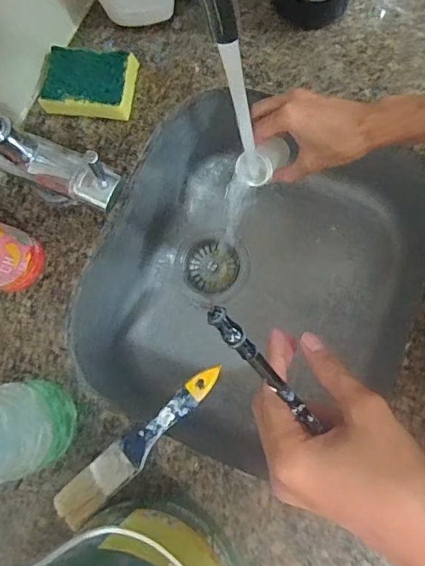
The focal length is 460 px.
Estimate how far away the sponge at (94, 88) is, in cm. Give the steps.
Opposite edges: (41, 79), (135, 88)
Actual span across the view ≈ 10.7 cm
Span in the image = √((135 - 41)² + (88 - 79)²) = 94 px
Distance from the camera = focal length × actual span / span in the image = 460 × 10.7 / 94 = 52.4 cm
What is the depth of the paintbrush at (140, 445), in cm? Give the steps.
Opposite edges: (60, 518), (221, 369)
Actual span across the view ≈ 20.5 cm
Span in the image = √((221 - 60)² + (518 - 369)²) = 219 px
Distance from the camera = focal length × actual span / span in the image = 460 × 20.5 / 219 = 43.1 cm
